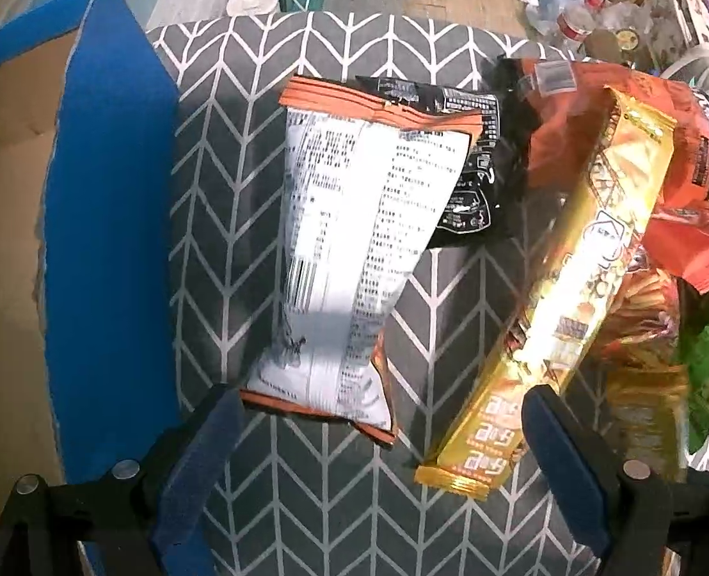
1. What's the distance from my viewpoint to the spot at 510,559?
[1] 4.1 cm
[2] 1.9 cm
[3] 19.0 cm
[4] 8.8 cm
3
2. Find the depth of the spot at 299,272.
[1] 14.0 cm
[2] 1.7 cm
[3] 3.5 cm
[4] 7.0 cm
1
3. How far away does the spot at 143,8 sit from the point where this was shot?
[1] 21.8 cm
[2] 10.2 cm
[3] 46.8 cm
3
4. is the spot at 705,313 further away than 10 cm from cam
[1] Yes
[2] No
1
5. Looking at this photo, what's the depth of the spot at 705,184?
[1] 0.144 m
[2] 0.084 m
1
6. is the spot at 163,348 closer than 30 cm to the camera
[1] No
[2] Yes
2
